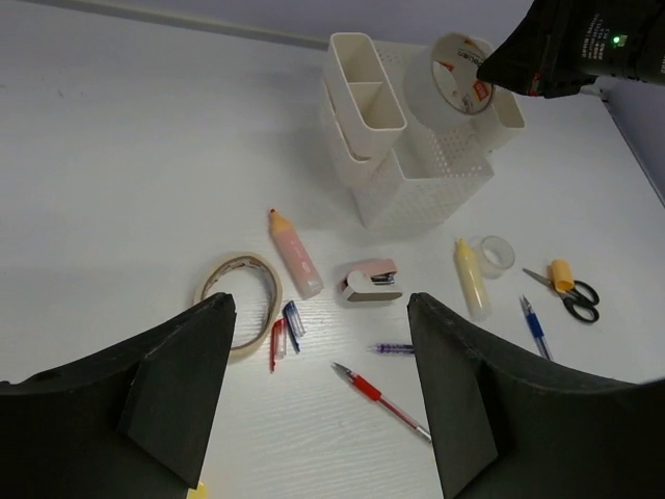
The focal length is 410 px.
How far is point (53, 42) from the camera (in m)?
0.450
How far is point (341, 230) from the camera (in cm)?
46.2
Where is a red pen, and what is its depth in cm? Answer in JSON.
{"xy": [358, 382], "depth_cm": 38.4}
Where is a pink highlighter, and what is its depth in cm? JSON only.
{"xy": [292, 250], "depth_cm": 41.7}
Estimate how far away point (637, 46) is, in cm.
28.4
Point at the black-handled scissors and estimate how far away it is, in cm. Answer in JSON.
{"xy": [580, 300], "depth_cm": 53.3}
